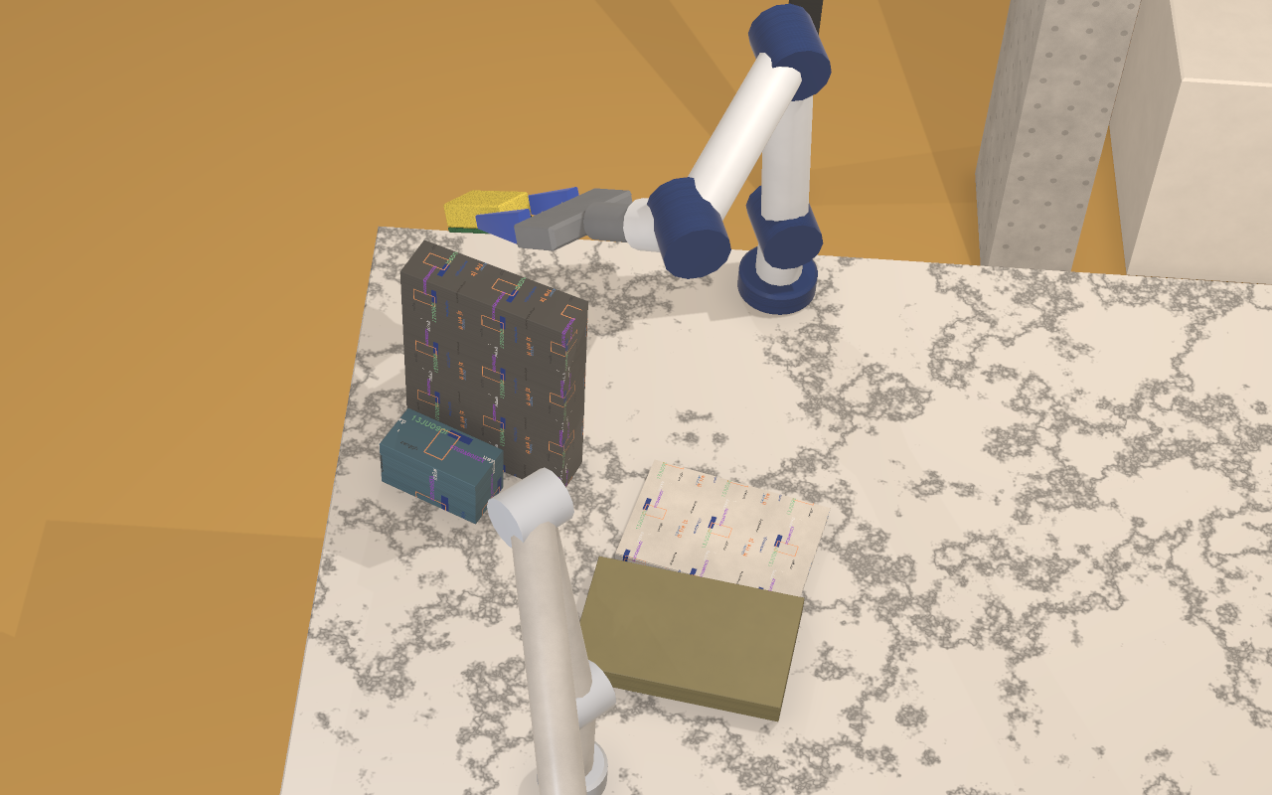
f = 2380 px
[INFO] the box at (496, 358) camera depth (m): 2.66
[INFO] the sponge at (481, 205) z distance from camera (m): 2.78
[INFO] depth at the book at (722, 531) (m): 2.75
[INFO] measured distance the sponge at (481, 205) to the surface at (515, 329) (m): 0.23
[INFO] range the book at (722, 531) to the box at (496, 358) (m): 0.34
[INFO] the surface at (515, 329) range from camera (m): 2.61
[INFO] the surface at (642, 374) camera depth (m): 2.92
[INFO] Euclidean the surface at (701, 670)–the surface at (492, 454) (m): 0.36
